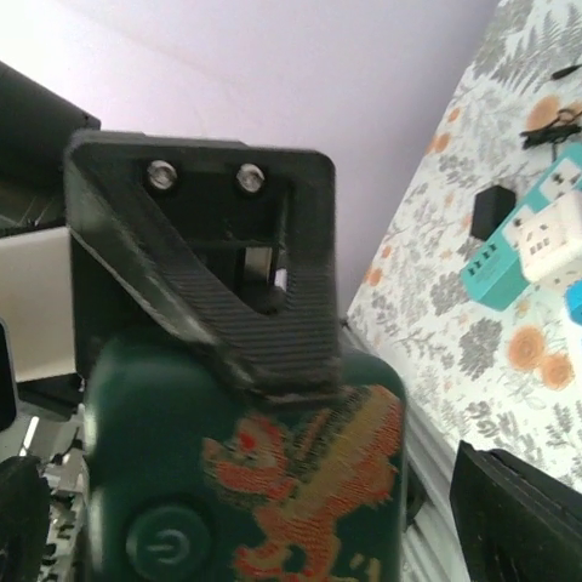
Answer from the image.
Prompt: Which edge of the photo, right or left, is the white adapter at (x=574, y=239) nearer to?
Response: right

Prompt: Suppose I mirror this picture across its vertical axis. Would the white adapter then appear on the right or left?
Response: left

